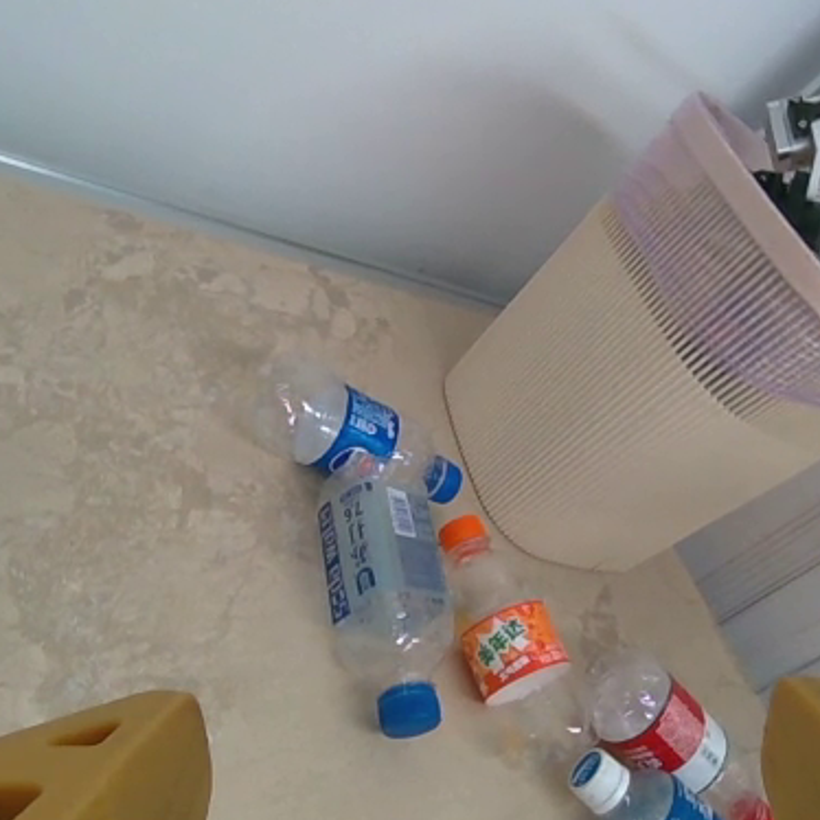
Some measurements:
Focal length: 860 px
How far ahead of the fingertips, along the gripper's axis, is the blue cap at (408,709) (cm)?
25.6 centimeters

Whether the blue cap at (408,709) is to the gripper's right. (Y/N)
N

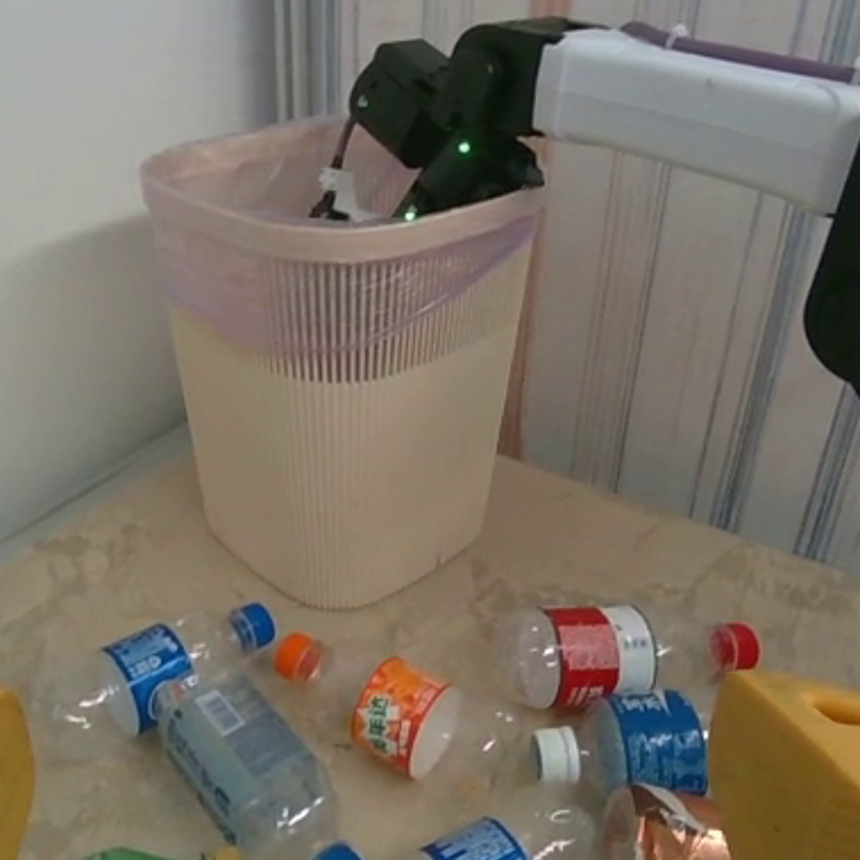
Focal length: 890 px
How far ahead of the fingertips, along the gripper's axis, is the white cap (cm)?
28.8 centimeters

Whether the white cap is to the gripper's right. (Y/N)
Y

